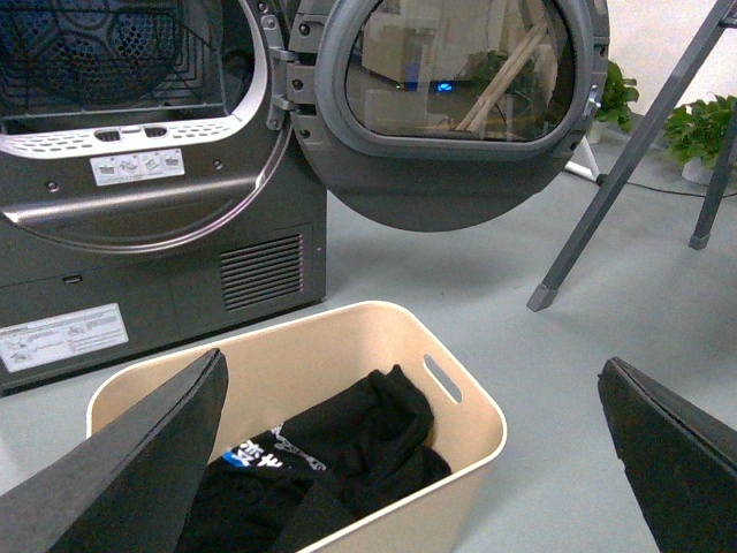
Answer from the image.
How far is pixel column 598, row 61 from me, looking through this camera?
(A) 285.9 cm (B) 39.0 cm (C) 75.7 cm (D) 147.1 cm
C
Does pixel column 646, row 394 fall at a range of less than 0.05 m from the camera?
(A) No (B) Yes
A
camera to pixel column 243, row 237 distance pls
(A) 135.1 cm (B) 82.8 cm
B
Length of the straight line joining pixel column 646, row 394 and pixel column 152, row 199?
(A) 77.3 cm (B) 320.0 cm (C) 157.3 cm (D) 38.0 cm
A
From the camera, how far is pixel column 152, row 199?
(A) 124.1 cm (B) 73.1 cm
B
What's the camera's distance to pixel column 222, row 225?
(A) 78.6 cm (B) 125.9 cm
A
